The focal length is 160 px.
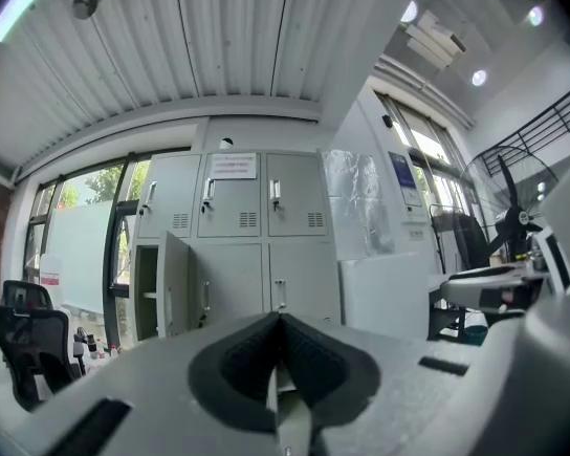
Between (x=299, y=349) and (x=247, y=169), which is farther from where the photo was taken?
(x=247, y=169)

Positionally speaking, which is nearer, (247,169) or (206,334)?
(206,334)

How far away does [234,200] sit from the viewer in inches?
25.61

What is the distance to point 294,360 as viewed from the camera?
8.0 centimetres

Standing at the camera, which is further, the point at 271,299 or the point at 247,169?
the point at 247,169

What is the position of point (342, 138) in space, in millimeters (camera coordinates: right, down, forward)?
(597, -936, 1497)

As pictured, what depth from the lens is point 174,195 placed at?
2.007 ft

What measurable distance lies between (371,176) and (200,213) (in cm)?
99.6

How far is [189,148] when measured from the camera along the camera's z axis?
4.847ft

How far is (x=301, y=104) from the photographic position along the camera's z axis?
1.38 metres

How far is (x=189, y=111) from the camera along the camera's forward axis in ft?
3.83

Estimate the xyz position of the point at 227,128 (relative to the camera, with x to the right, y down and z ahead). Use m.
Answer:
(-0.524, -0.934, 1.296)

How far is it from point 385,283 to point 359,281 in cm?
13.6

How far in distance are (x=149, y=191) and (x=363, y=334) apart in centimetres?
88.6

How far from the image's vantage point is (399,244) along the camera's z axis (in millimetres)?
1288

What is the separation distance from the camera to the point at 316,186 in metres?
0.74

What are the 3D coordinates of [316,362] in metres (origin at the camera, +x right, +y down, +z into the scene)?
(0.016, 0.066, 0.062)

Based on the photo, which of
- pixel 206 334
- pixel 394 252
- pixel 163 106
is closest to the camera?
pixel 206 334

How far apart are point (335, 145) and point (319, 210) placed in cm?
111.4

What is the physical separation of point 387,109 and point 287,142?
9.251 ft

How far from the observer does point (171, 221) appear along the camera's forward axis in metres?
0.58

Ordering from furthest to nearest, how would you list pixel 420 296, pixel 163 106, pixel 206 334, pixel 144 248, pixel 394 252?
pixel 163 106
pixel 394 252
pixel 420 296
pixel 144 248
pixel 206 334

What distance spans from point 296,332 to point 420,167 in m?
3.27
